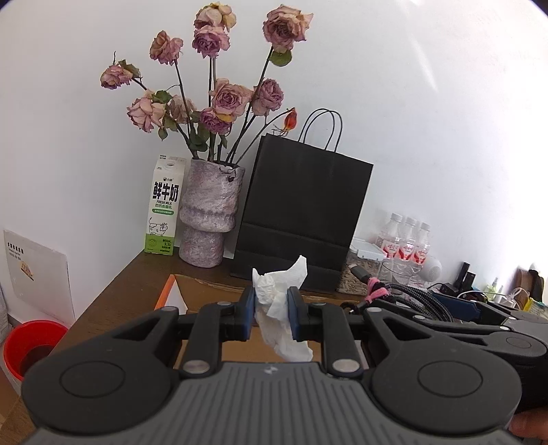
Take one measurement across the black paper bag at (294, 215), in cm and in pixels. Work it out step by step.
Actual span ≈ 25.5 cm
Opposite edges: (244, 202), (353, 232)
Span in the image = sqrt((353 - 244)^2 + (232 - 202)^2) = 113 px
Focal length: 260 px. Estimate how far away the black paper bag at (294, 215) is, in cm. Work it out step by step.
Depth = focal length * actual span / span in the image = 260 * 25.5 / 113 = 58.7 cm
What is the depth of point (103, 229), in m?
0.648
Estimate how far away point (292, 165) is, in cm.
54.1
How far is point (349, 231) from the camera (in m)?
0.566
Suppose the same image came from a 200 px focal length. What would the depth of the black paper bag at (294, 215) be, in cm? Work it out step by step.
Depth = focal length * actual span / span in the image = 200 * 25.5 / 113 = 45.1 cm
